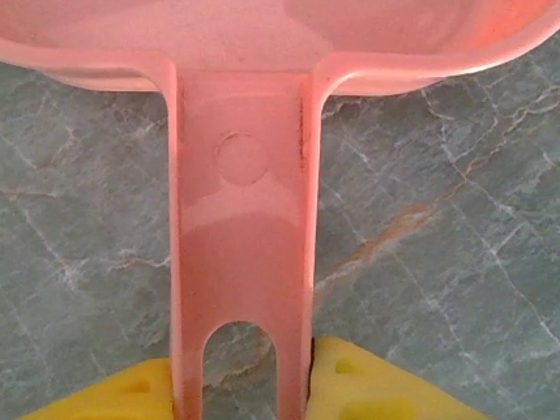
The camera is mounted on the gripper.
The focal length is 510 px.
**Question:** Which is more close to camera, the spot at (351, 76) or the spot at (52, 114)?
A) the spot at (351, 76) B) the spot at (52, 114)
**Answer:** A

**Question:** Can you see whether the spot at (291, 277) or the spot at (329, 222) is farther from the camera?
A) the spot at (291, 277) B) the spot at (329, 222)
**Answer:** B

**Question:** How far does the camera sit from the spot at (521, 208)?
A) 12.9cm B) 24.8cm
**Answer:** A

**Question:** What distance separates the spot at (385, 151) from the camera?
A) 5.8cm B) 12.6cm
**Answer:** B

**Question:** How far is the spot at (291, 277) from the spot at (89, 265)?
A) 5.9cm B) 11.4cm C) 1.6cm D) 3.1cm
**Answer:** A

**Question:** Tell me the distance between the spot at (52, 114) and the spot at (351, 76).
A) 12.8cm B) 7.6cm
**Answer:** B

**Question:** i need the depth for the spot at (89, 265)
A) 6.7cm B) 22.4cm C) 12.3cm
**Answer:** C

**Question:** From the spot at (329, 222), how far is the spot at (521, 208)?
A) 4.6cm B) 7.2cm
**Answer:** A

